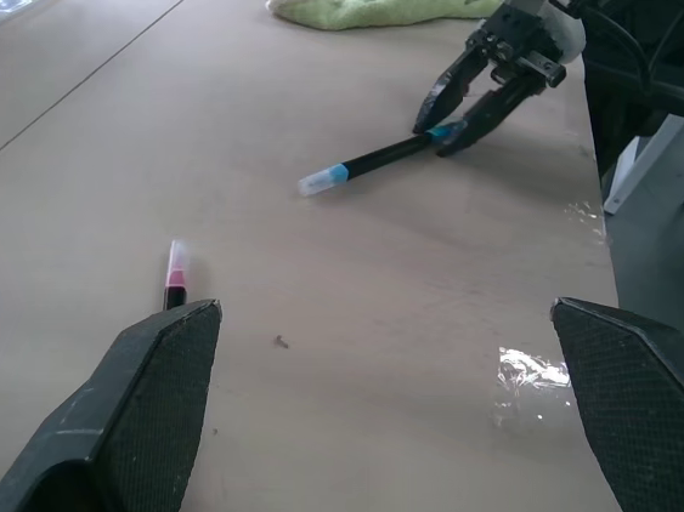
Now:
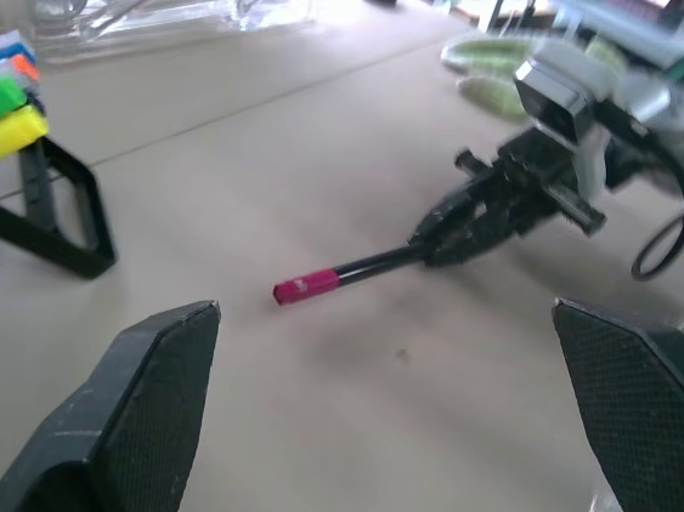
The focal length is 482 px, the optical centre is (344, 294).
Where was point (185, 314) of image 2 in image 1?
on the gripper
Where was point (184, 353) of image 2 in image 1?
on the gripper
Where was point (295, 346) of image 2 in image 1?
hidden
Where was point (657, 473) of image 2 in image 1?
on the gripper
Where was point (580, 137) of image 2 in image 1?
moved
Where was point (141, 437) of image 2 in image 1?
on the gripper
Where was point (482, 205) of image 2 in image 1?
moved
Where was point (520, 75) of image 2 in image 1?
moved
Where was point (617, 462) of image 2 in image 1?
on the gripper
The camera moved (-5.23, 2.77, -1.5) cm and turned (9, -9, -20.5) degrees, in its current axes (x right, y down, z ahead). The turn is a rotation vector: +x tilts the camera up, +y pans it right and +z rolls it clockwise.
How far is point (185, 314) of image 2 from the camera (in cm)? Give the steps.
Same point in image 1: it moves with the camera, so can't triangulate
Depth by eye ≈ 8.5 cm
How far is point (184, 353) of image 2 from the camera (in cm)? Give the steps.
Same point in image 1: it moves with the camera, so can't triangulate
Depth by eye ≈ 8.0 cm
